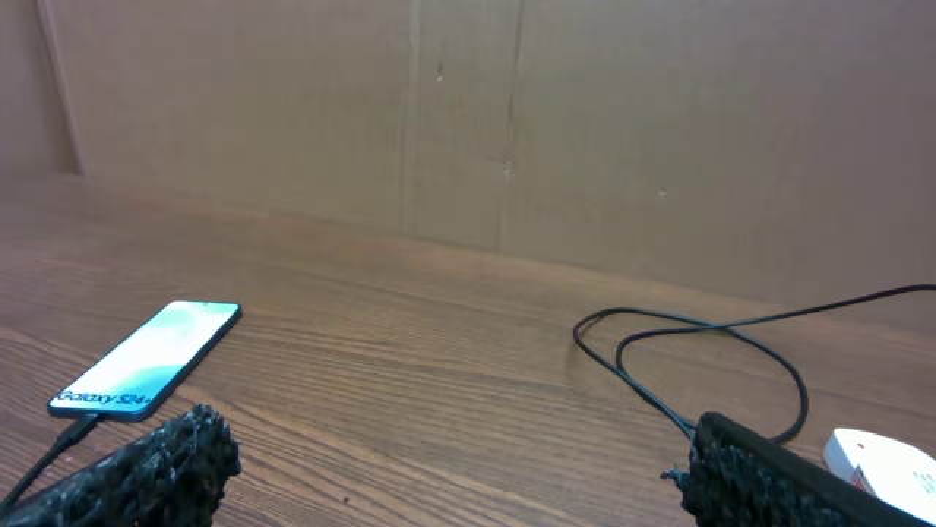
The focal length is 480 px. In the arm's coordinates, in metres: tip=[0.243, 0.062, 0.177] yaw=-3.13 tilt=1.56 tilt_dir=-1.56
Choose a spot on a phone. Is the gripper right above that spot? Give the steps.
Phone: at (132, 379)
Going straight down, the gripper lands: below the picture
Offset right in the picture: about -0.255 m
Offset up in the picture: about 0.227 m
Picture right, in the arm's axes = (cos(yaw), sin(yaw)) = (cos(-3.13), sin(-3.13)) = (-1.000, -0.012)
Picture up, in the arm's axes = (-sin(yaw), cos(yaw)) = (0.012, -1.000)
Move = offset right * picture right + offset up * picture up = -0.255 * (-1.000, -0.012) + 0.227 * (0.012, -1.000) = (0.258, -0.224) m
New position = tip + move = (0.243, 0.062) + (0.258, -0.224) = (0.501, -0.162) m
Length of the move = sqrt(0.258^2 + (-0.224)^2) = 0.342 m
Lined up (within 0.02 m)? 0.342 >= 0.02, so no
